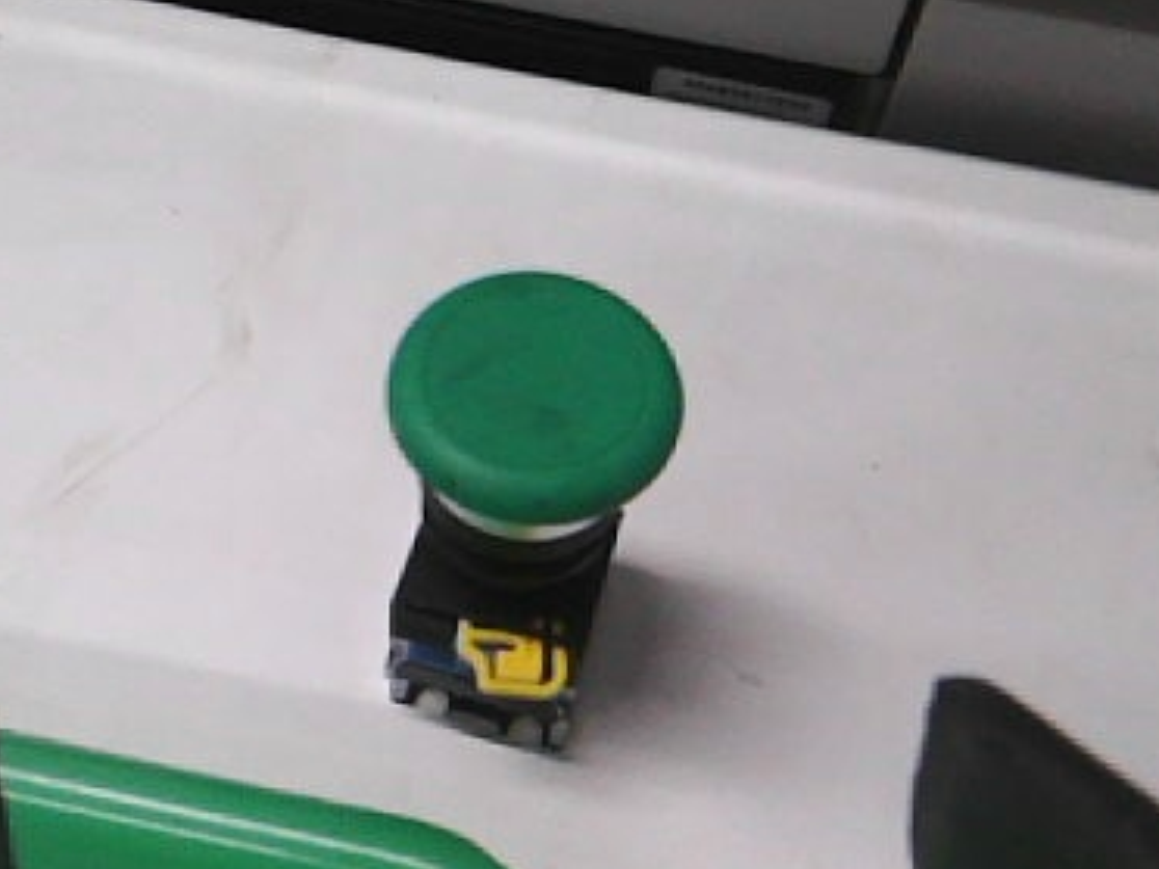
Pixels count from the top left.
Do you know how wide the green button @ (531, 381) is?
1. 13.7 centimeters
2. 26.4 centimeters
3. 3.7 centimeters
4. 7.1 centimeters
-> 3
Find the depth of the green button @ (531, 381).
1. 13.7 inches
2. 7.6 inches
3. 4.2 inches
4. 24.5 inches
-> 2
